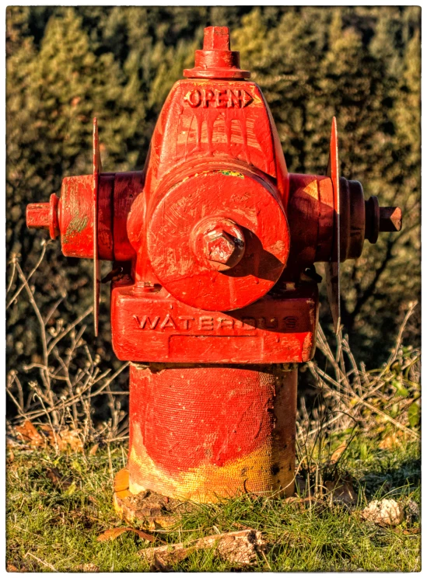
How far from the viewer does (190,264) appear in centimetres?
283

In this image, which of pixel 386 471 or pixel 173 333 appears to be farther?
pixel 386 471

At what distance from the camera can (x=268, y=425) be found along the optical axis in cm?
326

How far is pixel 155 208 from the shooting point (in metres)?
2.82

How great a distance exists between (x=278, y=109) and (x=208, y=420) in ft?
12.2

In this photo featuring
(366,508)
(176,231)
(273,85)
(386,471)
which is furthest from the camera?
(273,85)

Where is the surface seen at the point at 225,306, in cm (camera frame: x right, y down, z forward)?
(4, 6, 287)

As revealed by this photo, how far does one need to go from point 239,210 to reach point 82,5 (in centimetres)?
414

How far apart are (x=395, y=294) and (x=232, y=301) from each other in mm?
4061

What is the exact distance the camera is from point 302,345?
3109mm

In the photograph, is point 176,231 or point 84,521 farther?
point 84,521

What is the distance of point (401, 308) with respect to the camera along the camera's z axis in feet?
21.9

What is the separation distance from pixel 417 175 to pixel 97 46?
2.54 meters

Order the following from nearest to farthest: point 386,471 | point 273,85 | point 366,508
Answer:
1. point 366,508
2. point 386,471
3. point 273,85

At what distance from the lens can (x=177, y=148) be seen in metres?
3.01

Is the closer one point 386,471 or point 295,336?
point 295,336

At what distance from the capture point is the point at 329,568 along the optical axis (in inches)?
124

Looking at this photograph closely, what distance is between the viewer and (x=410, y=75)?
21.4 feet

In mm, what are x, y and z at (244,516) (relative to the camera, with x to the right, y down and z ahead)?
(111, 815, 3199)

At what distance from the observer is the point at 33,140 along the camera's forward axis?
639 cm

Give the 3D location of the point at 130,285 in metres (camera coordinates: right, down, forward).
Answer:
(-0.30, -0.01, 3.27)

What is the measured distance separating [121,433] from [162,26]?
10.2 feet

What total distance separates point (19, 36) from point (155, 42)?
1007mm
